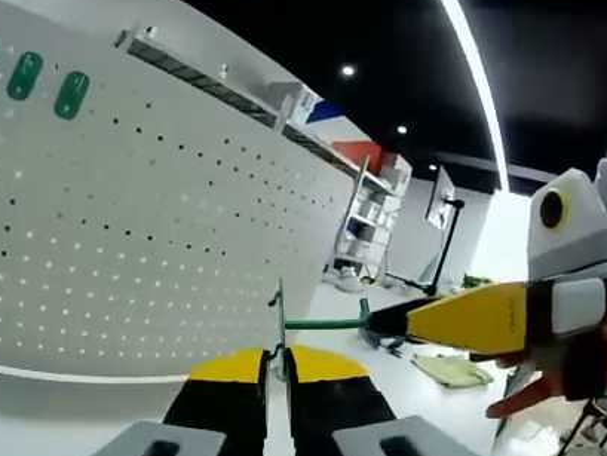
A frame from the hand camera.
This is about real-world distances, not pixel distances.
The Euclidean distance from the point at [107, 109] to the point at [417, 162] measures 575.3 cm.
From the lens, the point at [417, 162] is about 540.6 cm away.
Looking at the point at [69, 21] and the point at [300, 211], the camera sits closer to the point at [300, 211].
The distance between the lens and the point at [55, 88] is 19.1 cm.
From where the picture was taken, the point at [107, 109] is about 23.5 cm away.
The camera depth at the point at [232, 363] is 9.2 cm.
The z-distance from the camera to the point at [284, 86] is 295.5 cm.
